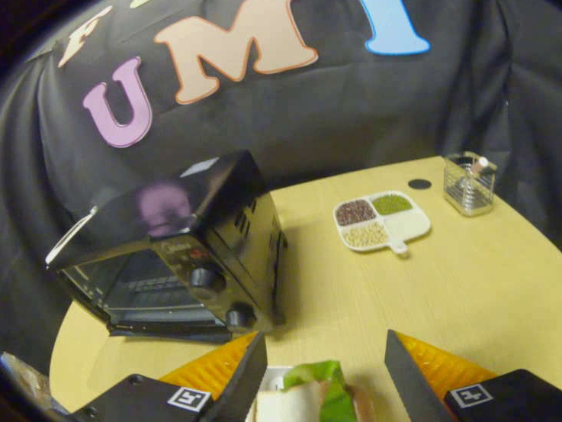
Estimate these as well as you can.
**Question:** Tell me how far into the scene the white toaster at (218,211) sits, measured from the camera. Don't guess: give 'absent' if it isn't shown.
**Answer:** absent

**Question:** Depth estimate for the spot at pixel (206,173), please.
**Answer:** 31.3cm.

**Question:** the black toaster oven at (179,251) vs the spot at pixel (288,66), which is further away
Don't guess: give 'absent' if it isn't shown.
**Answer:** The spot at pixel (288,66).

